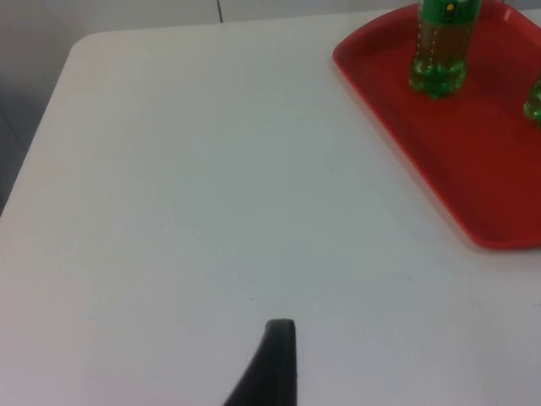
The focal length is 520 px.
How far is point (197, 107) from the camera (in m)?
0.626
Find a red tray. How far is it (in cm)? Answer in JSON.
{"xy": [470, 141], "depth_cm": 54.9}
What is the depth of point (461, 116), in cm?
57.5
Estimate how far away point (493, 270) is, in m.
0.448
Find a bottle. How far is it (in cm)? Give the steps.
Location: (445, 20)
Edges: (417, 43), (466, 50)
Apparent size = sqrt((466 - 417)**2 + (50 - 43)**2) = 49 px
Real size ~ 5.2 cm
Distance from the camera = focal length * real size / apparent size = 520 * 5.2 / 49 = 55.2 cm
